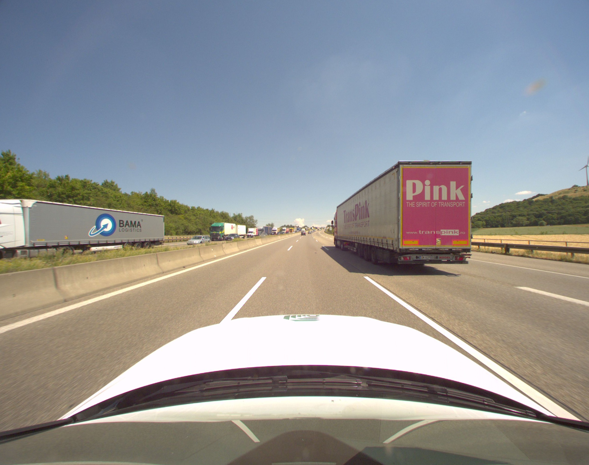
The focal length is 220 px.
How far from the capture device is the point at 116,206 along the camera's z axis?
160 feet

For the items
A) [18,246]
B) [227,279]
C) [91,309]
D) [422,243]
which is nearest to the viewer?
[91,309]

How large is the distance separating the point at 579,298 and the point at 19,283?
12.0 metres

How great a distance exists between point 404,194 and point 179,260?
31.9 feet

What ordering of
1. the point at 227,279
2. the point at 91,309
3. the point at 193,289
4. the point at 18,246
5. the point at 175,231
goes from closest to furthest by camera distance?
1. the point at 91,309
2. the point at 193,289
3. the point at 227,279
4. the point at 18,246
5. the point at 175,231

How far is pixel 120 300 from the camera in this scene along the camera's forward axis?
5102 mm

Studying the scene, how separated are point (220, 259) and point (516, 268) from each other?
14.2 m

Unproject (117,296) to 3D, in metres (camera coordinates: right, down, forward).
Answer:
(-4.50, 1.61, 5.48)

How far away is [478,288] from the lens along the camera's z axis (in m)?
5.94

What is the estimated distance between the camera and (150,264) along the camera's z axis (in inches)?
322

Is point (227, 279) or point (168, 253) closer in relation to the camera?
point (227, 279)

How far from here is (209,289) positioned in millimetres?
6240

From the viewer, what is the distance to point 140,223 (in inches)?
951

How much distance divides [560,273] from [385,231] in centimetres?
615

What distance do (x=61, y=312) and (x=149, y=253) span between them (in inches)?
228

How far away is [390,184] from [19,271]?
11217 millimetres

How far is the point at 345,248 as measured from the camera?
57.7 feet

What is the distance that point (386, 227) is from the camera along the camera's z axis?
29.2 ft

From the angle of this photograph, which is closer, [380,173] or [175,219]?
[380,173]

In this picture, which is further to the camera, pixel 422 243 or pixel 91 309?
pixel 422 243

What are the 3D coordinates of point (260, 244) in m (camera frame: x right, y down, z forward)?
(-4.76, 1.68, 27.90)

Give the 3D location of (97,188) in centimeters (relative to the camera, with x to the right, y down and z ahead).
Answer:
(-4457, -940, 4891)

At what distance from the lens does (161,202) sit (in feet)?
233
